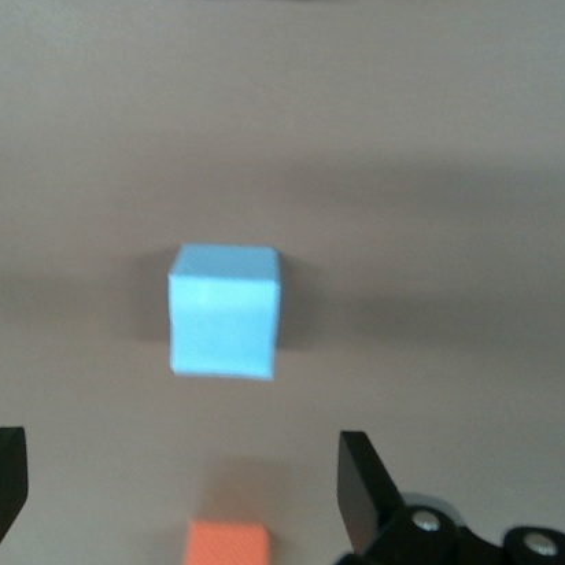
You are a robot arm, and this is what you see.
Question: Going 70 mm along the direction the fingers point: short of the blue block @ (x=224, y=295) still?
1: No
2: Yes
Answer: 2

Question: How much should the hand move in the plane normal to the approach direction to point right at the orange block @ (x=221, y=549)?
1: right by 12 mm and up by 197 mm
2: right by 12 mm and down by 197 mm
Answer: 2

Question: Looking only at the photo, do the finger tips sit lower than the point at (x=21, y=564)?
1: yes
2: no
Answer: 2

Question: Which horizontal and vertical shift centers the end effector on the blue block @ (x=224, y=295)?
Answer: right by 13 mm and up by 17 mm

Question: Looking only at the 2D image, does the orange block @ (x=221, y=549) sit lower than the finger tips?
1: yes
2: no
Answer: 1

